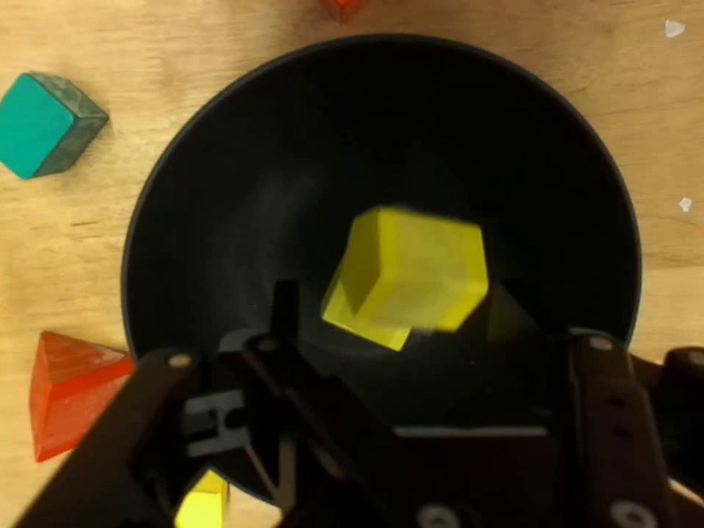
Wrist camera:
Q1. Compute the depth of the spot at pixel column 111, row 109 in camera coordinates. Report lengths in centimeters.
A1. around 21.8 centimeters

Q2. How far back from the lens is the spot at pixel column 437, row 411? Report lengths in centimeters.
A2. around 23.6 centimeters

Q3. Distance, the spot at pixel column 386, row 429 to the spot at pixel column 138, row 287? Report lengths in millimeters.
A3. around 119 millimeters

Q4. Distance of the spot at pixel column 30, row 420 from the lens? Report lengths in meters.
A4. around 0.254 meters

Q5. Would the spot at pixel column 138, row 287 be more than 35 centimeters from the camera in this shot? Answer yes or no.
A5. no

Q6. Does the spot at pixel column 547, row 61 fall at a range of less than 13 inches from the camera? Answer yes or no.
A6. yes

